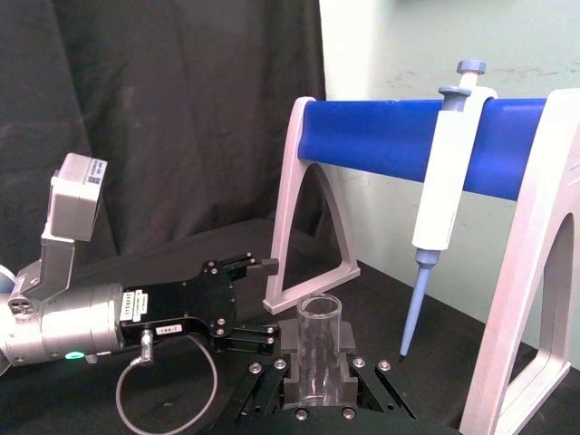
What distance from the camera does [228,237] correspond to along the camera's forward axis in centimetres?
75.0

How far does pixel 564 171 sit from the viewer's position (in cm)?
22.0

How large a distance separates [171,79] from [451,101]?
1.839 ft

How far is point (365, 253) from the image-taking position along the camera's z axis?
42.68 inches

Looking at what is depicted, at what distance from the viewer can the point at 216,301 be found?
320 millimetres

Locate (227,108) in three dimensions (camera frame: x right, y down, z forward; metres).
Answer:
(-0.127, -0.225, 0.730)

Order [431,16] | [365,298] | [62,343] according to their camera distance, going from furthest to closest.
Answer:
[431,16] → [365,298] → [62,343]

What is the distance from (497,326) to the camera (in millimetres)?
254

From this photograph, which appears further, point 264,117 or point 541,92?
point 264,117

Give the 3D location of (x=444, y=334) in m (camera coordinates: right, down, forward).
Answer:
(0.190, 0.143, 0.435)

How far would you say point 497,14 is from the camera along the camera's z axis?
59.7 cm

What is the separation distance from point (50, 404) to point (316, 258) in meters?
0.422

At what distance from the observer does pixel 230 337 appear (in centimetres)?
30.4

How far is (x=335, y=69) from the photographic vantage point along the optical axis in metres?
0.861

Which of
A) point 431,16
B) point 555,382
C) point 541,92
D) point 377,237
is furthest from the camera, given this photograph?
point 377,237

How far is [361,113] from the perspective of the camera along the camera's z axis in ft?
1.197

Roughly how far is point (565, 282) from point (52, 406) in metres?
0.506

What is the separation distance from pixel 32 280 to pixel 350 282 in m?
0.420

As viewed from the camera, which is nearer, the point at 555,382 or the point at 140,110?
the point at 555,382

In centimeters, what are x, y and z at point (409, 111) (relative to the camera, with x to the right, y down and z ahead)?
(10.7, -9.6, 31.7)

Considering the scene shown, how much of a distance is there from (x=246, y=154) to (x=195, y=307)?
1.695ft

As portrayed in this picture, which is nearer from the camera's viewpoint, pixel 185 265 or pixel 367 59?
pixel 185 265

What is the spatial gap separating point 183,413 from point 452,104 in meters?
0.362
